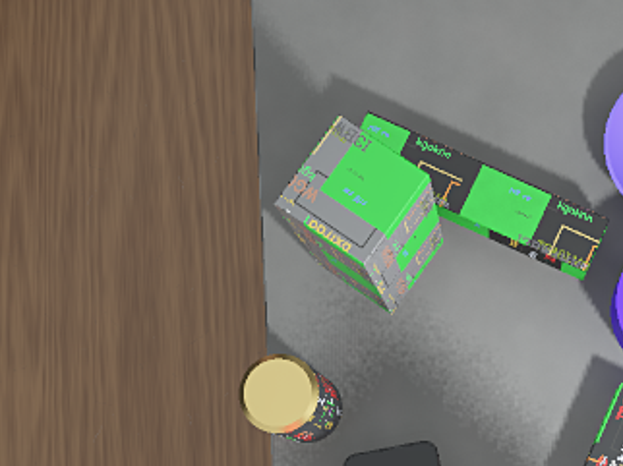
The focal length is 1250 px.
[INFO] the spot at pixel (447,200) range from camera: 941 mm
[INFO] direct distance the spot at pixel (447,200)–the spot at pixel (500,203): 39 mm
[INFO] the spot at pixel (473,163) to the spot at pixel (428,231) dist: 83 mm
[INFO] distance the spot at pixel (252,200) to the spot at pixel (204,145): 100 mm
